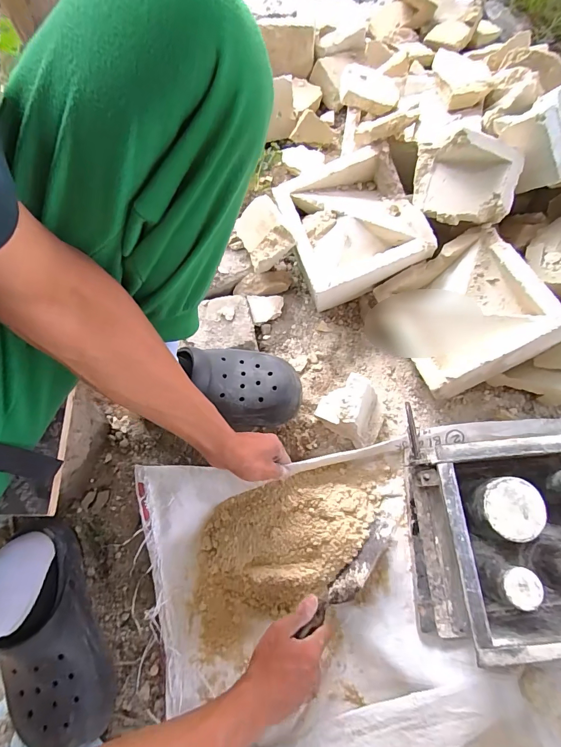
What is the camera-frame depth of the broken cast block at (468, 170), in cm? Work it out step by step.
Edges: (414, 175), (520, 175)
True size parallel to the image plane ≈ 15.7 cm
Size in pixels = 520 - 414 = 106 px
Focal length ≈ 380 px
Distance from the camera = focal length * true size / size in pixels = 380 * 15.7 / 106 = 56.3 cm
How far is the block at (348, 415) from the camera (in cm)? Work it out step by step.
Edges: (322, 397), (377, 437)
True size parallel to the image plane ≈ 10.3 cm
Size in pixels = sqrt((377 - 322)^2 + (437 - 397)^2) = 68 px
Distance from the camera = focal length * true size / size in pixels = 380 * 10.3 / 68 = 57.6 cm
